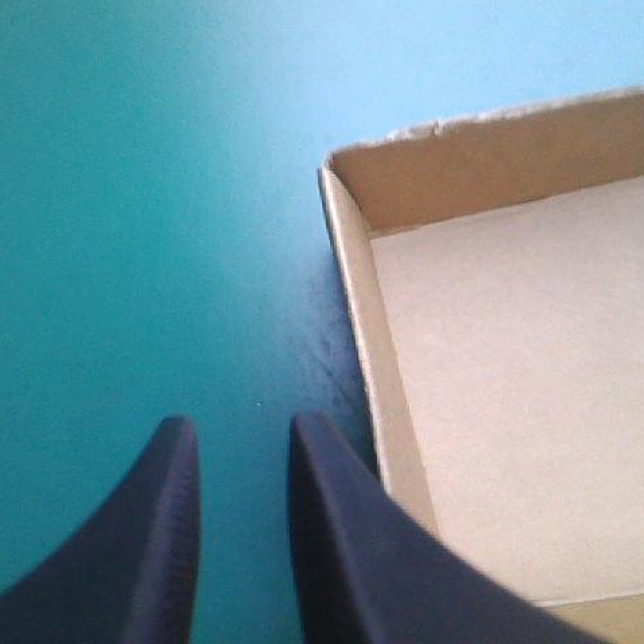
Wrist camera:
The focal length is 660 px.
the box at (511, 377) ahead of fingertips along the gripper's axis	169 mm.
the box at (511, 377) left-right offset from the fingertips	Right 125 mm.
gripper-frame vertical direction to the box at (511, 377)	Down.
